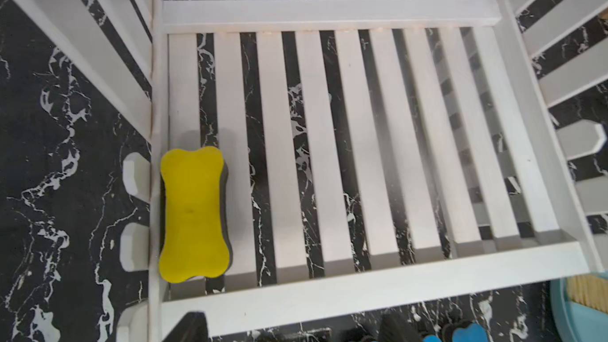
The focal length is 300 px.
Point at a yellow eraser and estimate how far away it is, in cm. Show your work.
Location: (196, 249)
Edges: (165, 216), (224, 213)
Size in pixels = √((224 − 165)² + (216 − 213)²) = 59 px
True size ≈ 3.2 cm
Depth = focal length × true size ÷ size in pixels = 300 × 3.2 ÷ 59 = 16.3 cm
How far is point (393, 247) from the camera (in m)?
0.20
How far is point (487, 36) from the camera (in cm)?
25.1
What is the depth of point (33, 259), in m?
0.29
